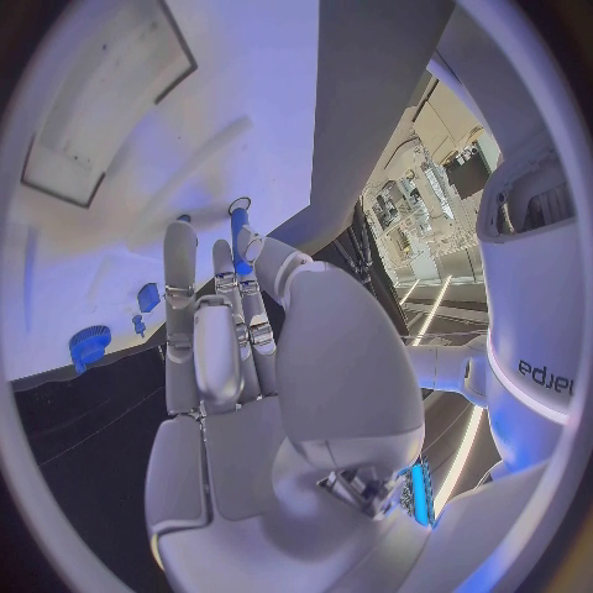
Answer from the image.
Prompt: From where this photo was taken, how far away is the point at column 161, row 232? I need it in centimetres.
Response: Roughly 10.0 cm.

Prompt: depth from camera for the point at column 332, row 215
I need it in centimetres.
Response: Roughly 36.4 cm.

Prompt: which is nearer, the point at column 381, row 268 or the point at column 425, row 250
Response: The point at column 381, row 268.

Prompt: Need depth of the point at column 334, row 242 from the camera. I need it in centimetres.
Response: Roughly 65.9 cm.

